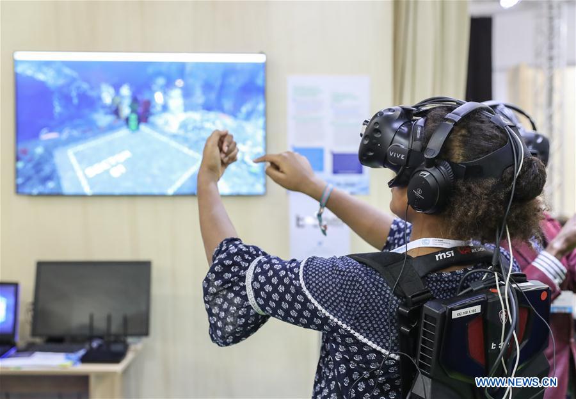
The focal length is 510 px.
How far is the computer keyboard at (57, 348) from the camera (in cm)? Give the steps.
Endpoints: (24, 346), (86, 348)
True size ≈ 29.4 cm
Size in pixels = √((86 − 24)² + (348 − 346)²) = 62 px
Distance = focal length × true size ÷ size in pixels = 510 × 29.4 ÷ 62 = 241.8 cm
